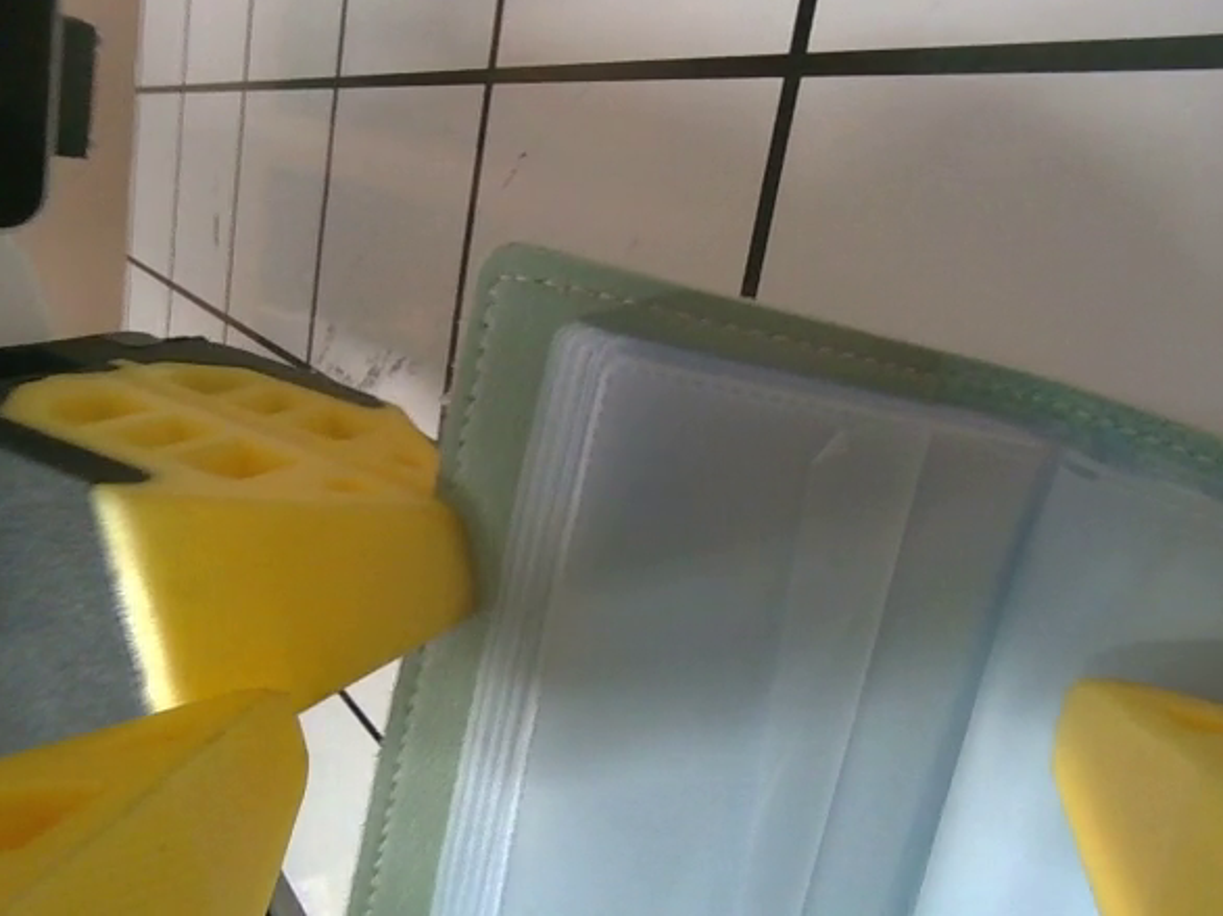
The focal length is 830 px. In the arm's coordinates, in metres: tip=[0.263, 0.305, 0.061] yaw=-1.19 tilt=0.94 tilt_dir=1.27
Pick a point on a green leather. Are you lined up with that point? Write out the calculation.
Green leather: pixel (537, 291)
Where the gripper would land if lowered straight down: (709, 718)
Offset right in the picture: about -0.009 m
Offset up in the picture: about 0.051 m
Picture right, in the arm's axes = (cos(yaw), sin(yaw)) = (cos(-1.19), sin(-1.19)) = (0.372, -0.928)
Picture up, in the arm's axes = (-sin(yaw), cos(yaw)) = (0.928, 0.372)
Move = offset right * picture right + offset up * picture up = -0.009 * (0.372, -0.928) + 0.051 * (0.928, 0.372) = (0.044, 0.027) m
Target = tip + move = (0.263, 0.305) + (0.044, 0.027) = (0.307, 0.332) m
Distance to move = sqrt(0.044^2 + 0.027^2) = 0.052 m
Lined up (within 0.02 m)? 0.052 >= 0.02, so no
